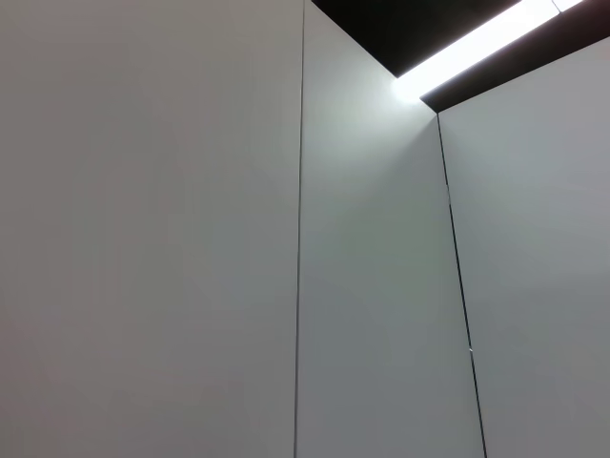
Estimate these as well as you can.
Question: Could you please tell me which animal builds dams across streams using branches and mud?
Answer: The beaver

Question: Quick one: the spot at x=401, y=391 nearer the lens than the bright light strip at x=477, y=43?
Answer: Yes

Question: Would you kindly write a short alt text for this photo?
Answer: Plain pale panels beneath a bright strip light

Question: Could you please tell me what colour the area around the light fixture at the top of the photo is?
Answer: Black

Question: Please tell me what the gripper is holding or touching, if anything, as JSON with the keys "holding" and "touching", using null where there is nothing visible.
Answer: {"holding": null, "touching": null}

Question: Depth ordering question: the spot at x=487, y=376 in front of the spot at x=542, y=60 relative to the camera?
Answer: Yes

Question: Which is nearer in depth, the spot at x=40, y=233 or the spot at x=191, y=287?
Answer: The spot at x=40, y=233, I think.

